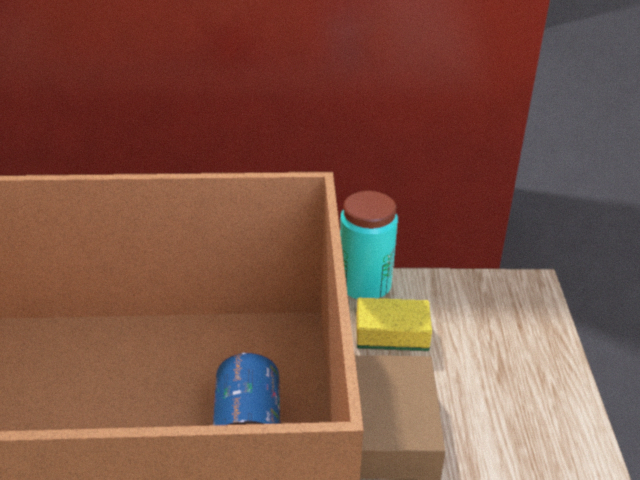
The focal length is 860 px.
> When you look at this photo, can you tell me which of the two, the box at pixel column 399, row 418 or the jar at pixel column 368, row 243, is positioned farther away from the camera that took it?
The jar.
> As seen in the photo, which lies farther from the camera: the point at column 625, row 25 or the sponge at pixel column 393, row 324?
The point at column 625, row 25.
> Distance of the point at column 375, row 373 from the lens?
1002mm.
> How far away from the viewer does the point at column 588, row 395 sit?
1048mm.
> i need the depth for the point at column 623, row 417
1865mm.
